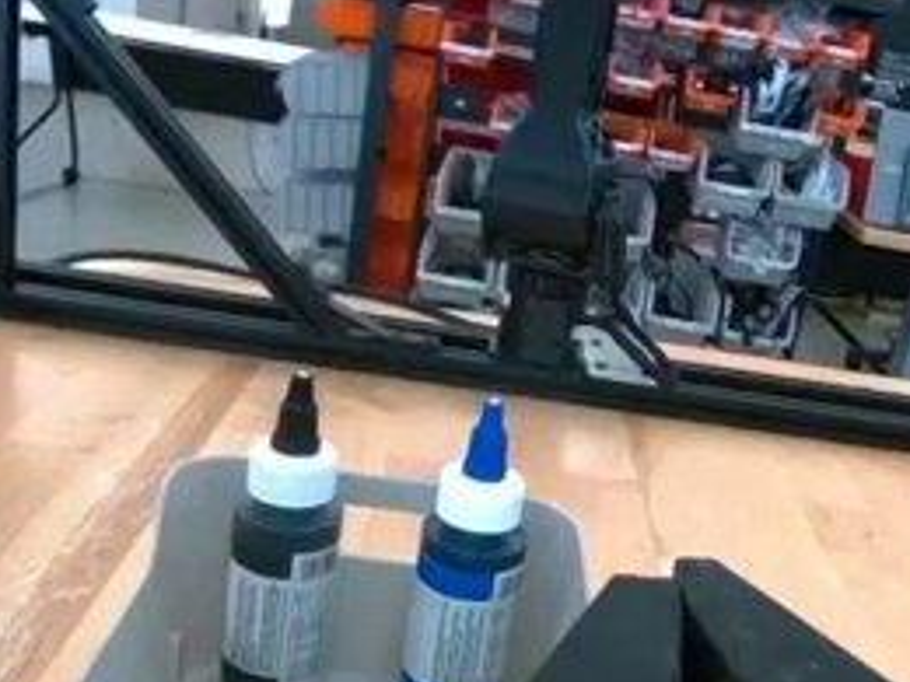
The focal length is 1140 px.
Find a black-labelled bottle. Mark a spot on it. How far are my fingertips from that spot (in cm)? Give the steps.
Where the fingertips would meet: at (672, 601), depth ≈ 10.9 cm
Black-labelled bottle: at (288, 512), depth ≈ 35.0 cm
Forward = object depth − fingertip depth = 35.0 − 10.9 = 24.1 cm
Right of the fingertips ≈ -9.5 cm
Down from the fingertips ≈ 1.4 cm
Straight-line distance = √(forward² + right² + down²) = √(24.1² + (-9.5)² + 1.4²) = 25.9 cm
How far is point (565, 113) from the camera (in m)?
0.690
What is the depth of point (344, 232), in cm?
269.4
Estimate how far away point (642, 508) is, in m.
0.607
